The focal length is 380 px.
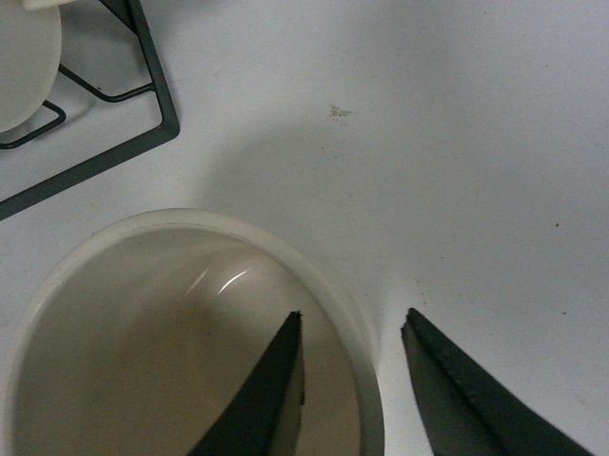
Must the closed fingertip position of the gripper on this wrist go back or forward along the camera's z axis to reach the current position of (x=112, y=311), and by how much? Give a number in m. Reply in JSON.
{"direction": "forward", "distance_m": 0.018}

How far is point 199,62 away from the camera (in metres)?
0.195

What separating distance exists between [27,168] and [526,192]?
0.823 feet

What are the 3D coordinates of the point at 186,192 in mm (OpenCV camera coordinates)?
(-59, -20, 189)

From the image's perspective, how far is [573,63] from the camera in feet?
0.508

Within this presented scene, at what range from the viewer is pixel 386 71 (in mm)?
172

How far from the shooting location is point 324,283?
0.083m

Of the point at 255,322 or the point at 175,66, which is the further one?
the point at 175,66

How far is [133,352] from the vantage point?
0.132 m

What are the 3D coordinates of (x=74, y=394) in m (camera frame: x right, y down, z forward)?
(-0.066, 0.047, 0.108)

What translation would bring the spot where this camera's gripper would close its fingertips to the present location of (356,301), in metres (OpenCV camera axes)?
(0.014, 0.007, 0.064)

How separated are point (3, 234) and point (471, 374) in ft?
0.814

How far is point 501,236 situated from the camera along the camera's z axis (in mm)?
154

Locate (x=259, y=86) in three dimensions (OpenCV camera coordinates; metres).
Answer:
(-0.022, -0.072, 0.185)

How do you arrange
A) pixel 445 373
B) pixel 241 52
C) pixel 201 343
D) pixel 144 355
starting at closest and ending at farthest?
1. pixel 445 373
2. pixel 144 355
3. pixel 201 343
4. pixel 241 52

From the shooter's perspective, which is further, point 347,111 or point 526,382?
point 347,111

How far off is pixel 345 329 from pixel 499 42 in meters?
0.152

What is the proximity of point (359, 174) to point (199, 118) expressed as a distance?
0.087 metres

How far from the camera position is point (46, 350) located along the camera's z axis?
0.099 meters

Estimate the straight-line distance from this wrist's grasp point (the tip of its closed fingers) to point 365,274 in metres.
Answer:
0.067

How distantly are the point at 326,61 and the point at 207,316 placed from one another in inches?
5.15

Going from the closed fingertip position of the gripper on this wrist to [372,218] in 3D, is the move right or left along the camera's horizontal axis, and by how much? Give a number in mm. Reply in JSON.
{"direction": "right", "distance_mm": 22}

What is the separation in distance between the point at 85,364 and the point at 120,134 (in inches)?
5.04

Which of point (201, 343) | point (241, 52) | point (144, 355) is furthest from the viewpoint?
point (241, 52)

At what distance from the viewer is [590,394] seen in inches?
5.58

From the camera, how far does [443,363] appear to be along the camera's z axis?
76mm

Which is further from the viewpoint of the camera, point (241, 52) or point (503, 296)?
point (241, 52)
